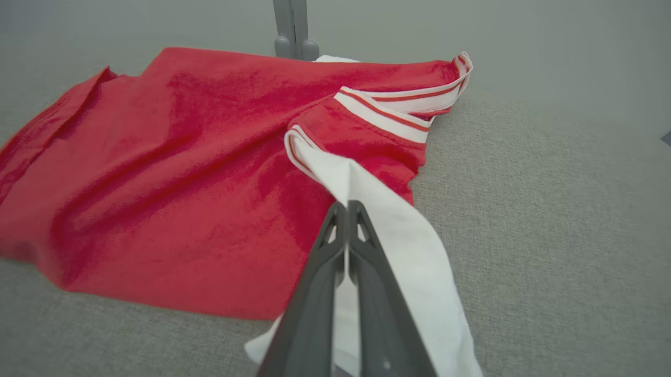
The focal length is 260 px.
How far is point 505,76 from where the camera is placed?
1.916 ft

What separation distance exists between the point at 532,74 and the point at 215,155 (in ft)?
2.29

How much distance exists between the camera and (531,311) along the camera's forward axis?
159 mm

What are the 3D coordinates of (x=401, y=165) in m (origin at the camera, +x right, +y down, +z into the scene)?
(0.053, -0.018, 0.207)

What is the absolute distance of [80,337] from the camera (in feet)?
0.46

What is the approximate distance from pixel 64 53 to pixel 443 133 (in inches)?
18.54

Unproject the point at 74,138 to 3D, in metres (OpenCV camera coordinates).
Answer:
(-0.198, -0.038, 0.188)

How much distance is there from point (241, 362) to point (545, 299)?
191 mm

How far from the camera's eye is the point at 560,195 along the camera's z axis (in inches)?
8.48

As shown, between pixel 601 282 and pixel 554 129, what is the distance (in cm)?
17.2

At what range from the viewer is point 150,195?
0.535 feet

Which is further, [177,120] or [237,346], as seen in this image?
[177,120]

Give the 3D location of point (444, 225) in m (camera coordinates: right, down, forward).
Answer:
(0.081, 0.027, 0.190)

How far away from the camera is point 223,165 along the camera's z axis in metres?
0.18

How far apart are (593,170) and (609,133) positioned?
88 millimetres

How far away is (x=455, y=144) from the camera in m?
0.24

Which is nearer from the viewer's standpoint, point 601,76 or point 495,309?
point 495,309

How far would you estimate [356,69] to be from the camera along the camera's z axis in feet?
0.77

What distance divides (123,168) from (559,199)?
330 millimetres

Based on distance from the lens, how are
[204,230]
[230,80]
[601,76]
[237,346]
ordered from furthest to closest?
[601,76], [230,80], [204,230], [237,346]

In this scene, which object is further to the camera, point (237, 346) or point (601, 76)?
point (601, 76)

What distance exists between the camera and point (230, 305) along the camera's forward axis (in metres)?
0.15

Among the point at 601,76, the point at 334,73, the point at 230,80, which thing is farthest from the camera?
the point at 601,76
